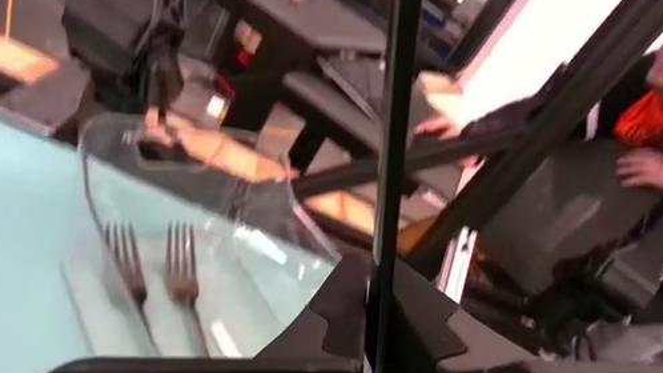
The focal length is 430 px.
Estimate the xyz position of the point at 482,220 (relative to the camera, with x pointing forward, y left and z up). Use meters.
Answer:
(0.449, -0.156, -0.036)

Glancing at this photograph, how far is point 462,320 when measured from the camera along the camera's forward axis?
0.069 meters

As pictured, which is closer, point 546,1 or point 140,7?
point 140,7

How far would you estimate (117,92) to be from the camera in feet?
1.178

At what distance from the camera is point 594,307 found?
54.9cm

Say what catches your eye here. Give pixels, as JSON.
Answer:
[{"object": "held fork", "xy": [397, 109]}]

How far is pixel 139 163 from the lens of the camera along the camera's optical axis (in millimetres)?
342

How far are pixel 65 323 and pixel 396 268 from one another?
0.851 feet

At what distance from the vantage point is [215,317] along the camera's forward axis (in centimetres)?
33.0

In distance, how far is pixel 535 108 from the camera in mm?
397

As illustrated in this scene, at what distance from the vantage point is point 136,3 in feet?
1.045

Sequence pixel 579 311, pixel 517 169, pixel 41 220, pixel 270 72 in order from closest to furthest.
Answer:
pixel 41 220 → pixel 517 169 → pixel 579 311 → pixel 270 72

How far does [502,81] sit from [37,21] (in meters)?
2.769

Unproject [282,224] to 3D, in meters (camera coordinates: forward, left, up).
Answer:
(0.437, 0.050, -0.039)

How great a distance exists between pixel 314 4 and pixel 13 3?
2.238m

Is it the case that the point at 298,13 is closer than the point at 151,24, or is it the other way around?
the point at 151,24

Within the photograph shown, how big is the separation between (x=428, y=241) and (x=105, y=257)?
31.6 cm

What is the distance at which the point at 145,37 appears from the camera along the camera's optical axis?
319mm
